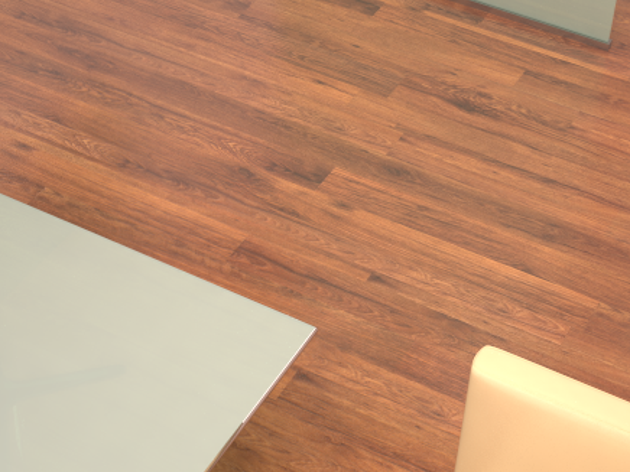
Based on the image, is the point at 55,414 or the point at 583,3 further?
the point at 583,3

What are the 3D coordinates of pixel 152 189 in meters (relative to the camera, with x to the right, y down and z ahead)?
(-0.47, -0.13, 3.77)

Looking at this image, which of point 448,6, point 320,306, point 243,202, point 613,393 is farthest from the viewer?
point 448,6

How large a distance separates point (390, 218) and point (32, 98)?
1238 mm

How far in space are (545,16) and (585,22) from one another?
15 cm

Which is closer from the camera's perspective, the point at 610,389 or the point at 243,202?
the point at 610,389

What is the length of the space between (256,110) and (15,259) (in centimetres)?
141

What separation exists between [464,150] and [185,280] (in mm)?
1419

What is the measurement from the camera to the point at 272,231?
364 cm

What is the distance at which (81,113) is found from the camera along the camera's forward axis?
4026 millimetres

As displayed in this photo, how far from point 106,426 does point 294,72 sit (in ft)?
6.46

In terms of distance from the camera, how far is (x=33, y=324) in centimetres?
264

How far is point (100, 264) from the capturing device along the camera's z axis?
2762 mm

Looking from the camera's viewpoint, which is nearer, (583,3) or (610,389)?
(610,389)

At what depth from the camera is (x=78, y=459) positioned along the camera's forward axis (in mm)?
2398

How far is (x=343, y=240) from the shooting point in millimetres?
3612

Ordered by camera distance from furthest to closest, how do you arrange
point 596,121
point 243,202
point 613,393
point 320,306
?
point 596,121 → point 243,202 → point 320,306 → point 613,393

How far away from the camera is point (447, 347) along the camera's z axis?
3.32 m

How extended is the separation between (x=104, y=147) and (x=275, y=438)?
1220mm

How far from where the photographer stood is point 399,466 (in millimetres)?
3052

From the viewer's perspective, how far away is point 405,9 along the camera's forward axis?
4431mm

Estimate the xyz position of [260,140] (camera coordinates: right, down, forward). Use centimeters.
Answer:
(-16, -29, 393)

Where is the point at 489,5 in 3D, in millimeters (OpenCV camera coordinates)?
(604, -801, 4403)
